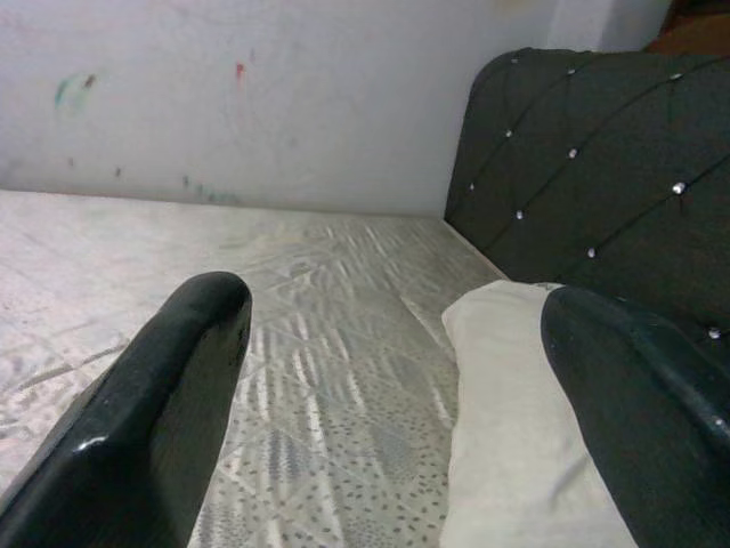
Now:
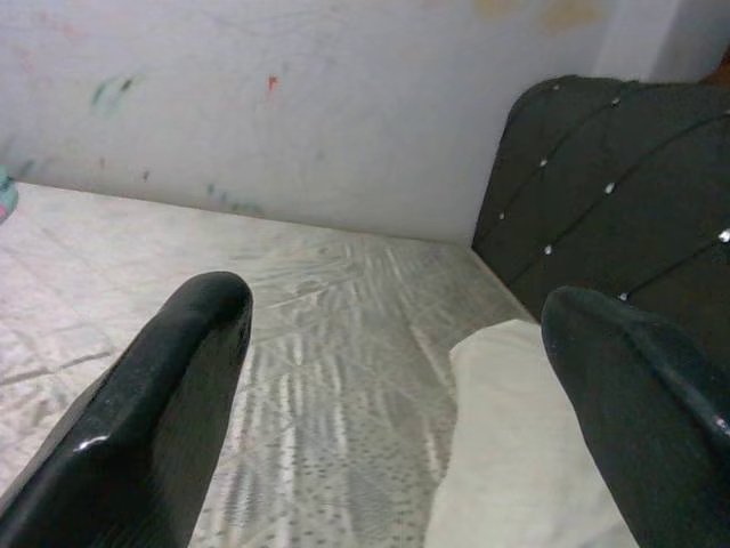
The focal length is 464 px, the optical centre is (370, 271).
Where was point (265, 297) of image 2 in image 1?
[261, 282]
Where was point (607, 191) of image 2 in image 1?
[570, 156]
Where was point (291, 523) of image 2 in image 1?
[330, 474]
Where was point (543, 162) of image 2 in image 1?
[508, 133]
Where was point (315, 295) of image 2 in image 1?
[307, 275]
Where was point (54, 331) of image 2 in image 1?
[65, 331]
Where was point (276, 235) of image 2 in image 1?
[258, 222]
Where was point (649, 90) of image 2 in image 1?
[602, 59]
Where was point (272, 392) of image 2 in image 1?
[287, 366]
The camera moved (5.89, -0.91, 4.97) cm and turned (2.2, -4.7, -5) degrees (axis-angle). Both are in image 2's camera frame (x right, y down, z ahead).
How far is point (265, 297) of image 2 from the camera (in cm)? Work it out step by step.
Match in image 1: (261, 282)
Lens distortion: small
Corrected for the turn = (261, 282) rotated by (-2.2, 4.7, 5) degrees = (299, 292)
Shift in x = 299 - 265 = 34 px
Pixels from centre = 299 - 370 = -71 px
Depth = (focal length * move right - pixels from centre * move ahead) / shift = (464 * 5.89 - (-71) * 4.97) / 34 = (2732.96 - (-352.87)) / 34 = 3085.83 / 34 = 90.8 cm
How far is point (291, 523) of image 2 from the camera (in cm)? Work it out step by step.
Match in image 1: (330, 474)
Lens distortion: small
Corrected for the turn = (330, 474) rotated by (-2.2, 4.7, 5) degrees = (349, 492)
Shift in x = 349 - 291 = 58 px
Pixels from centre = 349 - 370 = -21 px
Depth = (focal length * move right - pixels from centre * move ahead) / shift = (464 * 5.89 - (-21) * 4.97) / 58 = (2732.96 - (-104.37)) / 58 = 2837.33 / 58 = 48.9 cm
